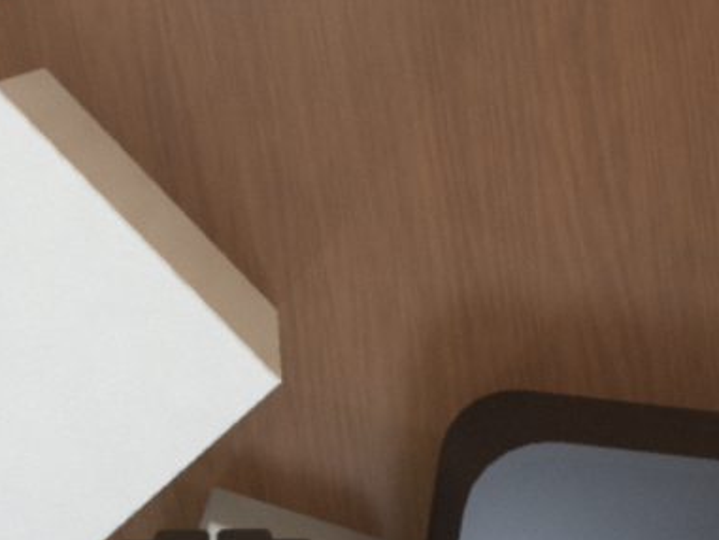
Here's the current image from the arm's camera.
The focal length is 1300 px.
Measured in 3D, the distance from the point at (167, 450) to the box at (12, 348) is 1.8 inches.
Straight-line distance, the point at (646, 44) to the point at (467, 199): 2.6 inches.
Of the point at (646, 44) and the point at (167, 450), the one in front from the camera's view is the point at (167, 450).
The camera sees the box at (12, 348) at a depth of 12.3 inches.
